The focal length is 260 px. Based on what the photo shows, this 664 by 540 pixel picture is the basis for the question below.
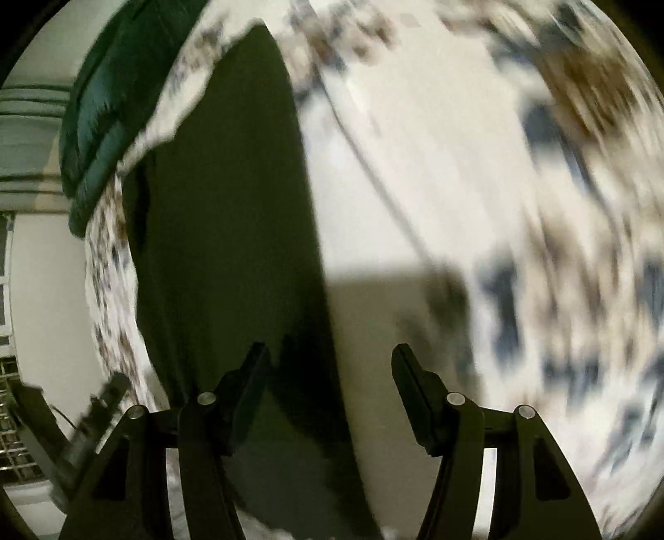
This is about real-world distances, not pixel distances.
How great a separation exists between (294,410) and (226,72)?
0.921 ft

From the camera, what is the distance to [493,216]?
4.17 inches

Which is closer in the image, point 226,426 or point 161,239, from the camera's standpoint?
point 226,426

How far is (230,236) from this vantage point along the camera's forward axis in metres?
0.159

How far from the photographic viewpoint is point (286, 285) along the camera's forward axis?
147 millimetres

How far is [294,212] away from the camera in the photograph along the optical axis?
0.143 m

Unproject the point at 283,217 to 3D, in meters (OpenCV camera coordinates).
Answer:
(-0.028, -0.038, 0.145)

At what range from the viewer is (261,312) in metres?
0.154

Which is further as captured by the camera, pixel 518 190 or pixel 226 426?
pixel 518 190

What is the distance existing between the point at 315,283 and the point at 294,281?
0.013 metres

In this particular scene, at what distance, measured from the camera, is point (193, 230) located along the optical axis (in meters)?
0.174

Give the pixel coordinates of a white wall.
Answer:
[38,266]

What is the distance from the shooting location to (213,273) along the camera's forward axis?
16.7 centimetres

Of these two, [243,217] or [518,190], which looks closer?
[518,190]

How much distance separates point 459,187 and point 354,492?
0.210 m

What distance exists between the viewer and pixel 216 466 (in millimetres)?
47

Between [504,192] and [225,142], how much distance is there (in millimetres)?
185

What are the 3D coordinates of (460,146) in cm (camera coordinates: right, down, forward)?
(6.9, -7.1, 11.0)
